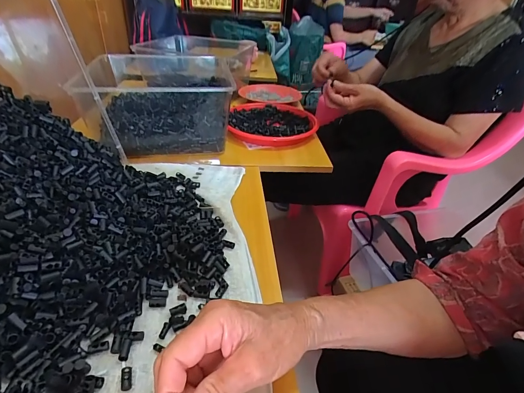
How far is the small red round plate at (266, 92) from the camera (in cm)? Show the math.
Opposite edges: (238, 93), (301, 94)
Real size ≈ 20.6 cm
Apparent size = sqrt((301 - 238)^2 + (94 - 93)^2) = 63 px
Focal length ≈ 310 px
Depth = focal length * real size / apparent size = 310 * 20.6 / 63 = 101.4 cm
